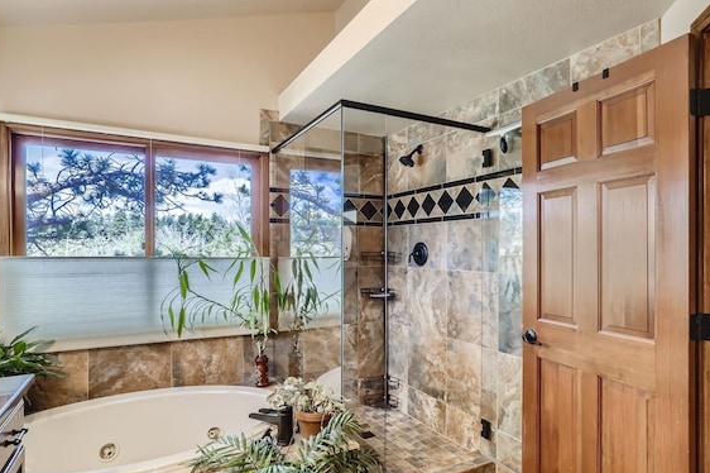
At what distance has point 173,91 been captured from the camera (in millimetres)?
2861

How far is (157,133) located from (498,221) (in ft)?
7.60

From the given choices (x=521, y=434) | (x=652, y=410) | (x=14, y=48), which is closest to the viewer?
(x=652, y=410)

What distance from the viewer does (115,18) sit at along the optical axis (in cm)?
263

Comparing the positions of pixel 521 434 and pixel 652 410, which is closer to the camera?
pixel 652 410

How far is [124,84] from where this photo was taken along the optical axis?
2.72 meters

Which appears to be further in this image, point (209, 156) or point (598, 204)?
point (209, 156)

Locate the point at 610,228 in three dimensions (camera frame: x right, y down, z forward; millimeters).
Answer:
(1012, -32, 1529)

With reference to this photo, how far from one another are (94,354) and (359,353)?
5.59 feet

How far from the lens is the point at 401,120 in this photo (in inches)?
109

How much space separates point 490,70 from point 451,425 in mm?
2192

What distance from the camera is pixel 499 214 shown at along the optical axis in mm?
2283

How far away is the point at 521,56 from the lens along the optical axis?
1.97 metres

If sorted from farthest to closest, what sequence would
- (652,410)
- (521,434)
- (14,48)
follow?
(14,48)
(521,434)
(652,410)

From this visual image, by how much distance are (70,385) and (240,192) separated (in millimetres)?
1645

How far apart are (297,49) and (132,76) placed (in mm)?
1234

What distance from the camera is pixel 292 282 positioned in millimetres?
2894

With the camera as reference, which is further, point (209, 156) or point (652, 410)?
point (209, 156)

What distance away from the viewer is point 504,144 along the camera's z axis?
2267 millimetres

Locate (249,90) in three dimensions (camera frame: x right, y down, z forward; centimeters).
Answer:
(-80, -111, 310)

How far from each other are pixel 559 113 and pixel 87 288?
9.51 feet

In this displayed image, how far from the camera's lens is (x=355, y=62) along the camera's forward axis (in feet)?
6.97

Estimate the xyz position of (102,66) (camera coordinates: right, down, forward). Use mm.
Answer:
(-1620, -1093, 2659)
